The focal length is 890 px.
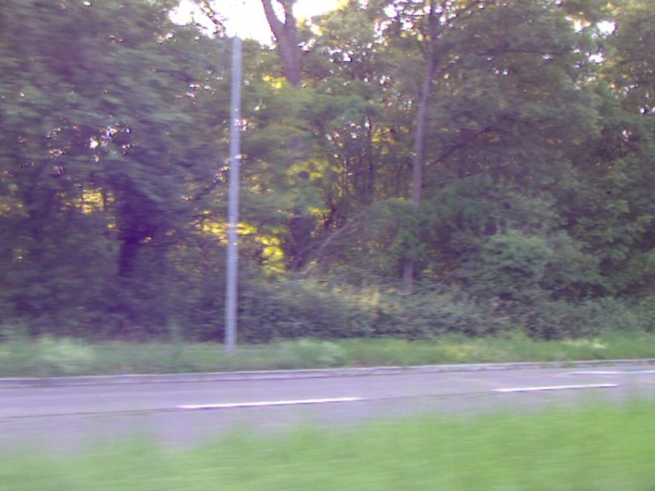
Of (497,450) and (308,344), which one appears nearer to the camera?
(497,450)

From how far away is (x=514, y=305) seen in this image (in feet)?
98.1

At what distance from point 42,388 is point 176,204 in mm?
7635

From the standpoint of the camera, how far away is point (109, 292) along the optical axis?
816 inches

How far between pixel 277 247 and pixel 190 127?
15.8 m

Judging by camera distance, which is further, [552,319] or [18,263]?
[552,319]

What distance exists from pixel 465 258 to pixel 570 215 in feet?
22.5

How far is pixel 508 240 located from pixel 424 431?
24.4m

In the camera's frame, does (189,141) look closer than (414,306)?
Yes

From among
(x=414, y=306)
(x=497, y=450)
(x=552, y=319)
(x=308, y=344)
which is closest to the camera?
(x=497, y=450)

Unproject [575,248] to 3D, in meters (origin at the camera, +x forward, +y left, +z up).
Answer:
(32.95, -8.35, -0.14)

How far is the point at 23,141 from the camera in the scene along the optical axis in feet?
53.9

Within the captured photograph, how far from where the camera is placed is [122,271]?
72.9 feet

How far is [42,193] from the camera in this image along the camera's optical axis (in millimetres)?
19079

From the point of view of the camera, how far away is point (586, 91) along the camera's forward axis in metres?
33.0

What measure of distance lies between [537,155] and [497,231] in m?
5.40

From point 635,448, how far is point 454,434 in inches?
48.3

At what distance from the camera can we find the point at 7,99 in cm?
1566

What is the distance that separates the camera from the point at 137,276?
20.9 m

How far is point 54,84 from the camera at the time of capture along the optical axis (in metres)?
17.5

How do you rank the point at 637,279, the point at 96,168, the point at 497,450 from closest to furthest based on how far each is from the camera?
the point at 497,450 < the point at 96,168 < the point at 637,279

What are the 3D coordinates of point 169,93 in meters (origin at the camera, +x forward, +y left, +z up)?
(19.93, 3.60, 3.32)

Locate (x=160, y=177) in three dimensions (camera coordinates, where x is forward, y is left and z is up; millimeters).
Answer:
(17822, 3414, 1346)
